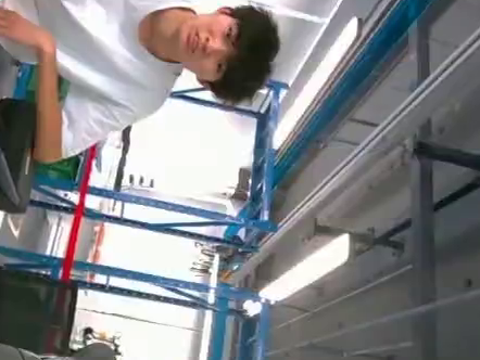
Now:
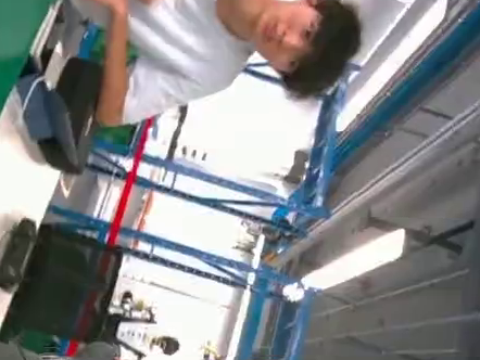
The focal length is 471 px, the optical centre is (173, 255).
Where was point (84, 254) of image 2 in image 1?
[38, 292]
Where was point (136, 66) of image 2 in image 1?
[66, 99]
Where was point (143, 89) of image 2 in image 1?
[77, 121]
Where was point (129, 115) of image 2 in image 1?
[68, 149]
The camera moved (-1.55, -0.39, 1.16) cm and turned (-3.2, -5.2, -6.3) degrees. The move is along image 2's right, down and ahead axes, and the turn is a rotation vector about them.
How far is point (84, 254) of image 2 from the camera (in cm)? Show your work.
Same point in image 1: (38, 292)
Lens distortion: small
With the camera's turn undone = (38, 292) rotated by (3.2, 5.2, 6.3) degrees = (82, 253)
Shift in x = 82 - 84 = -2 px, too small to triangulate
Depth by eye ~ 211.4 cm
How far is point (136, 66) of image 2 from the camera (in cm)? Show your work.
Same point in image 1: (66, 99)
Lens distortion: small
With the camera's turn undone = (66, 99) rotated by (3.2, 5.2, 6.3) degrees = (128, 63)
Shift in x = 128 - 136 = -8 px, too small to triangulate
Depth by eye ~ 122.3 cm
